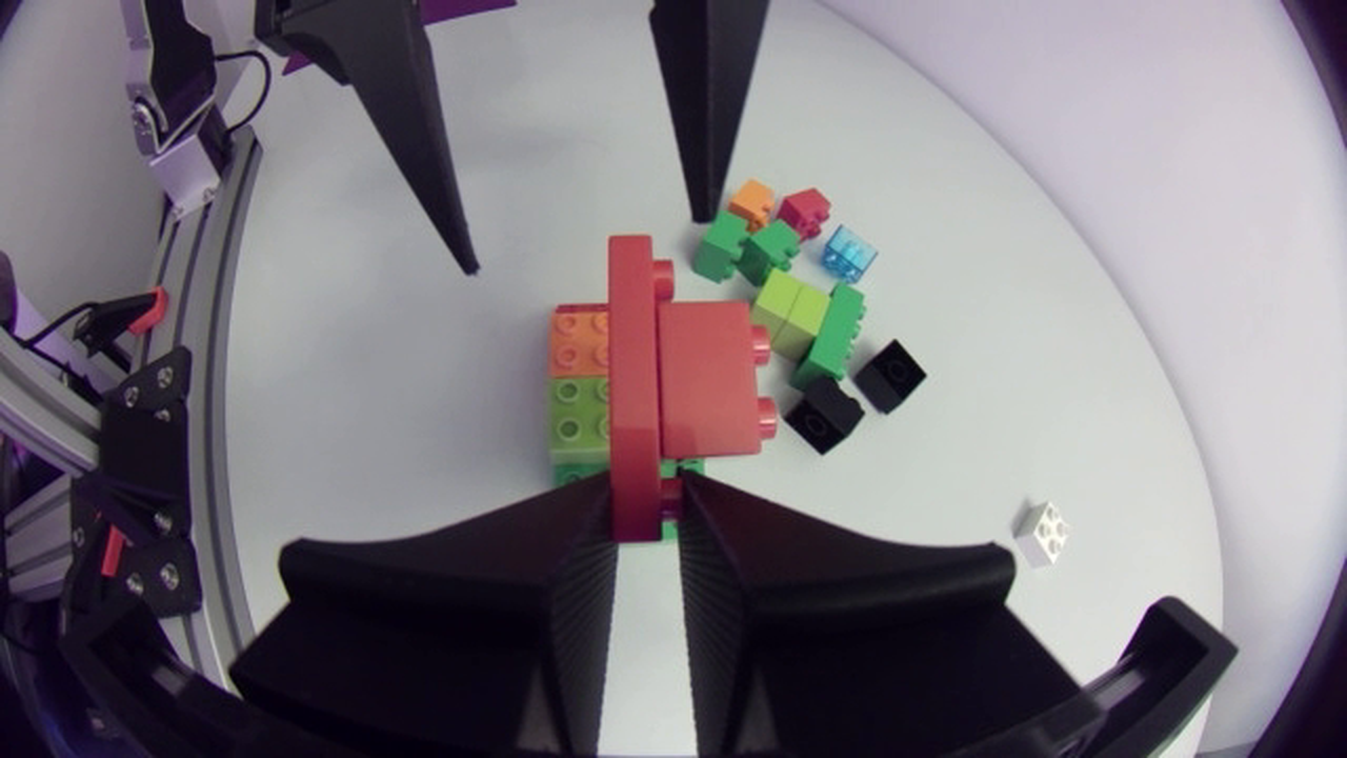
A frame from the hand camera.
Q1. Before I do anything, I need to know how wide the red brick is. [inches] Round it. Tell me briefly.
A1. Around 1 in, I'd say.

Q2. How far back from the lens is the red brick? [inches] Round it. Tell me briefly.
A2. Approximately 5 in.

